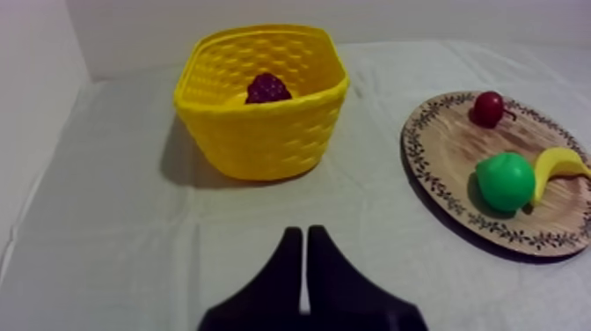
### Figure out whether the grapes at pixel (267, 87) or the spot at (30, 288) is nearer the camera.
spot at (30, 288)

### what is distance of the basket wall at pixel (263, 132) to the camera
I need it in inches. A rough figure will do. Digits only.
13

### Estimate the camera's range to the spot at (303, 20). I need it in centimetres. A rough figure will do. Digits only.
65

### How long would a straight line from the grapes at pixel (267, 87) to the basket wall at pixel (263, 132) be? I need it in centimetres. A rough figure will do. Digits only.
14

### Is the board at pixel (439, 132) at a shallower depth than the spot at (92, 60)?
Yes.

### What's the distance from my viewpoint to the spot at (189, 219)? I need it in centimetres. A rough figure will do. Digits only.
37

